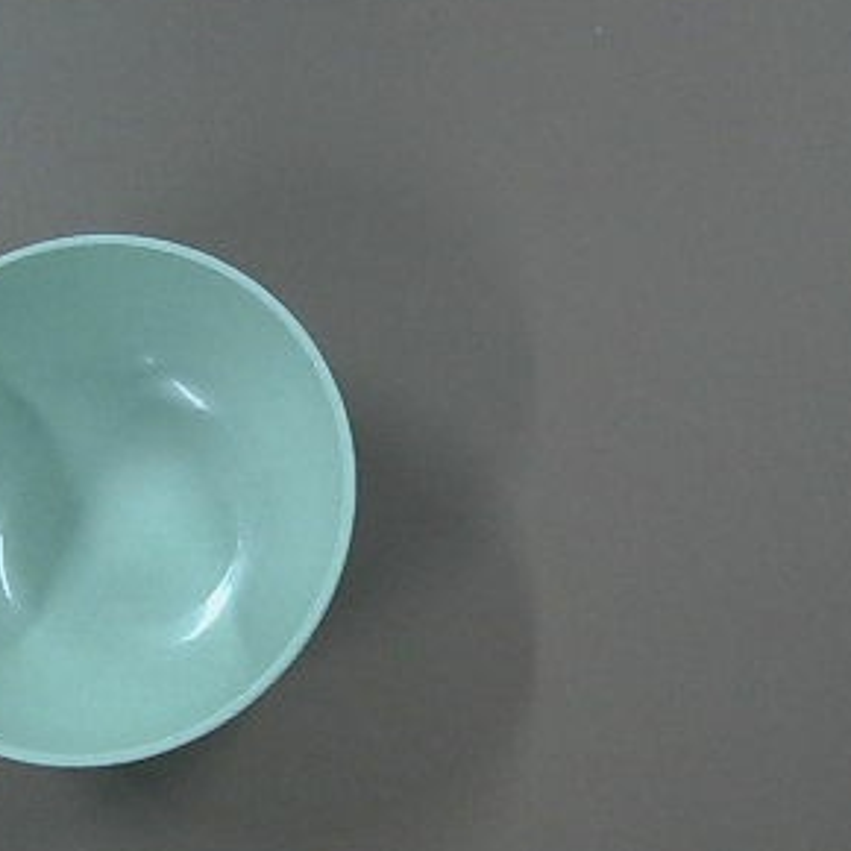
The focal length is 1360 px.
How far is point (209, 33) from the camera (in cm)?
41.9
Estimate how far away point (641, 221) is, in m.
0.393
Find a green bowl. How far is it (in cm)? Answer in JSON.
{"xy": [95, 462], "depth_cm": 38.9}
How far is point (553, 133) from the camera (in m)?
0.401
